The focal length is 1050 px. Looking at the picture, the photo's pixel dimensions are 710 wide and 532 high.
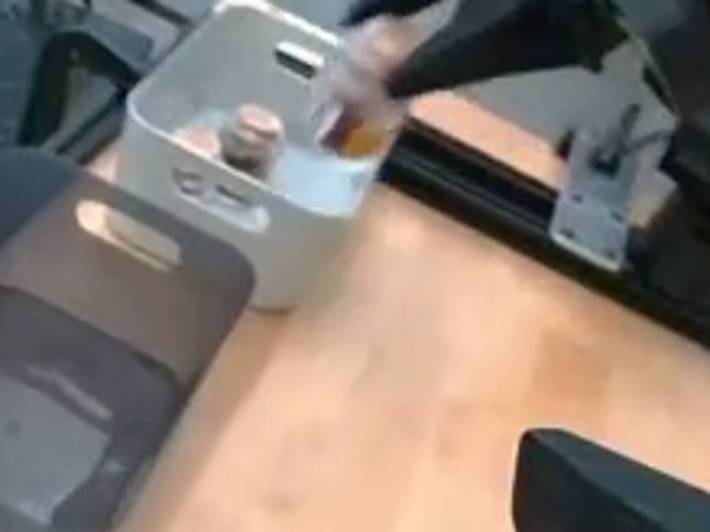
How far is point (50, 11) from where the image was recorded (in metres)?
1.312

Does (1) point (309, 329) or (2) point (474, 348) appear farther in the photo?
(2) point (474, 348)

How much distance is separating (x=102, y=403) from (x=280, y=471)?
9.4 centimetres

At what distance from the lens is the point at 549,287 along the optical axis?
749 millimetres

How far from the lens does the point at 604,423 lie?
2.162ft

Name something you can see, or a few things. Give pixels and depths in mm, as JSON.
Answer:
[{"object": "dark grey bin", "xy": [17, 394], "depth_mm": 482}, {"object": "light grey bin", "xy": [209, 72], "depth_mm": 660}]

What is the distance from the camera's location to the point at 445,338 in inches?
25.97

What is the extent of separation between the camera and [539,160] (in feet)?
2.863

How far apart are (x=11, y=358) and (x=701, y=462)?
16.29 inches

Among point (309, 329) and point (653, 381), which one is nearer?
point (309, 329)

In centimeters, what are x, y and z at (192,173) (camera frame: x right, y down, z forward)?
(-8.6, -4.8, 54.9)

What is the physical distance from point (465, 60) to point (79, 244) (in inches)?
8.46

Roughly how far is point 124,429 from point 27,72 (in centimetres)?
80.7

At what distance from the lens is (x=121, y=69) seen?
682 mm

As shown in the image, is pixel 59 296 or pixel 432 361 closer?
pixel 59 296

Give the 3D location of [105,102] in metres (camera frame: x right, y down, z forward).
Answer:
(-0.162, -0.106, 0.668)

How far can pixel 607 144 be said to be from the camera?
2.933 feet

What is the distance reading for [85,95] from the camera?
70.1cm
